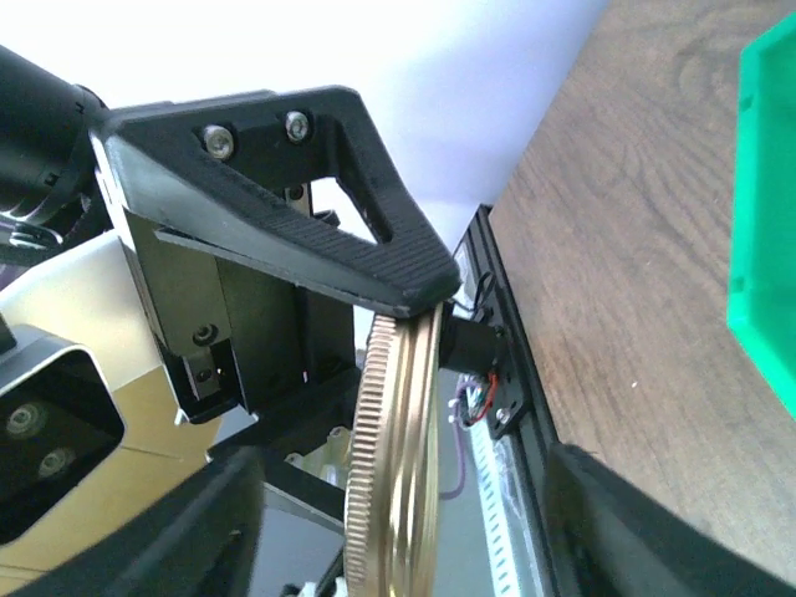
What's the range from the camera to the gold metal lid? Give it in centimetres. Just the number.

7.9

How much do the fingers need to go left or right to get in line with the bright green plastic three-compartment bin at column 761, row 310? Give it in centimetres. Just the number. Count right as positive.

14.4

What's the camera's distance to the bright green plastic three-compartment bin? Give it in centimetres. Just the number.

19.2

